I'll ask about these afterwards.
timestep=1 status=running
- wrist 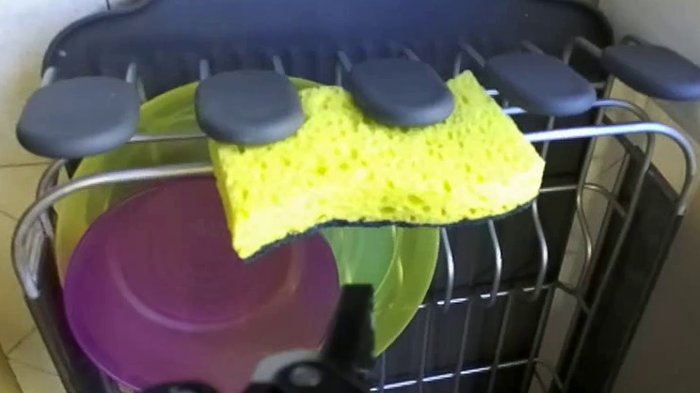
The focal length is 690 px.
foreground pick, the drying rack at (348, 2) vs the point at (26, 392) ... the drying rack at (348, 2)
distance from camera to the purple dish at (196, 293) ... 37.1 centimeters
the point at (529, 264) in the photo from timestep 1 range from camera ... 46.1 centimeters
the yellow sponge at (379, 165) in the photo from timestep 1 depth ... 25.1 centimeters
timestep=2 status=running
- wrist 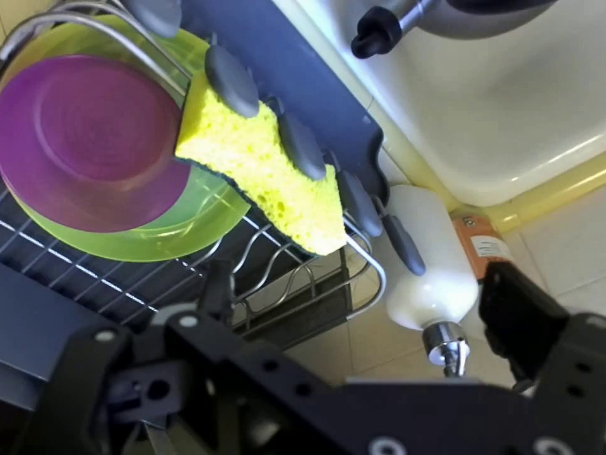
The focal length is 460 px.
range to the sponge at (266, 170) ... 24.9 centimeters
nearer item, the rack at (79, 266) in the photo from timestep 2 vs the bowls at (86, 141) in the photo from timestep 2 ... the bowls
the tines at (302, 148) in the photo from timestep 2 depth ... 27.6 centimeters
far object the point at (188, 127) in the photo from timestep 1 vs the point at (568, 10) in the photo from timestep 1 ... the point at (568, 10) in the photo from timestep 1
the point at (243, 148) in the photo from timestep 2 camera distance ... 24.1 centimeters
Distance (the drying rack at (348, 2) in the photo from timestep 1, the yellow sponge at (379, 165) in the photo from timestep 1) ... 13.6 centimeters
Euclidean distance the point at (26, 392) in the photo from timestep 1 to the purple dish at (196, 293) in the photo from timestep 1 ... 22.5 centimeters
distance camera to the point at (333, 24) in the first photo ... 36.0 centimeters
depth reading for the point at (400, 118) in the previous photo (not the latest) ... 26.4 centimeters
